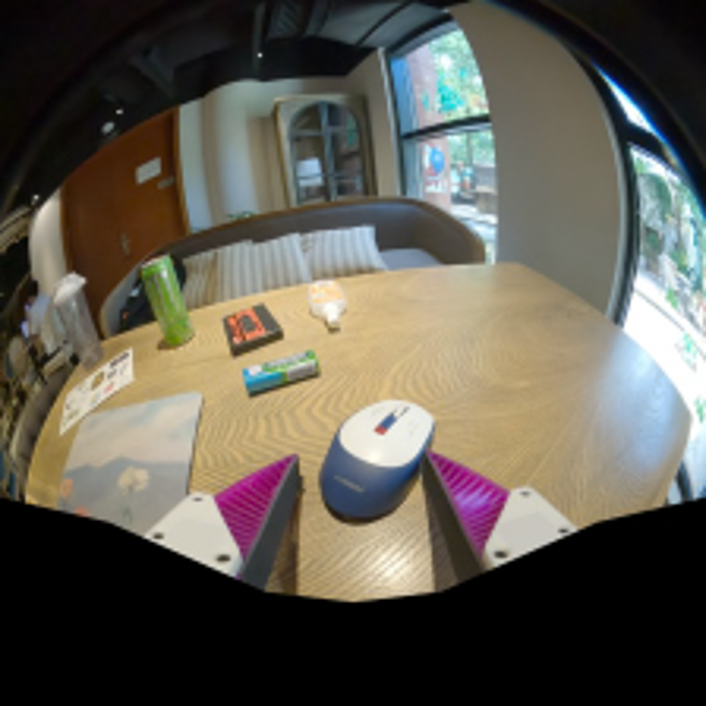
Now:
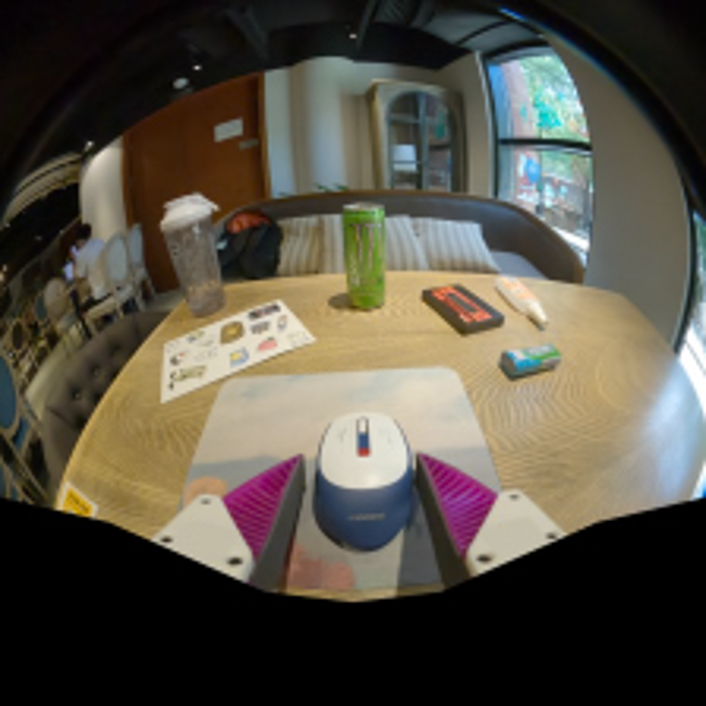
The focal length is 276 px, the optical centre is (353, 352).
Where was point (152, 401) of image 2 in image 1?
[56, 436]
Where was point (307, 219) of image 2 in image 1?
[206, 254]
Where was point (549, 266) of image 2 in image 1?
[448, 252]
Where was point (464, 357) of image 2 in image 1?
[221, 380]
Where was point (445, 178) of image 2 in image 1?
[359, 184]
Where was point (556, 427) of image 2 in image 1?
[275, 448]
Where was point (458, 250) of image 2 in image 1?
[342, 257]
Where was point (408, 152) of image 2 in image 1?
[313, 166]
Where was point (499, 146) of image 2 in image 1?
[403, 142]
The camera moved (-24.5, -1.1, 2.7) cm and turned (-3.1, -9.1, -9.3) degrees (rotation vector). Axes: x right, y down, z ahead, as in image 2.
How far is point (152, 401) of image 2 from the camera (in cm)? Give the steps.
Same point in image 1: (56, 436)
Lens distortion: too large to triangulate
Estimated depth: about 27.0 cm
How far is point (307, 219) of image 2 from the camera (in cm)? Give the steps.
Same point in image 1: (206, 254)
Lens distortion: too large to triangulate
Estimated depth: about 126.1 cm
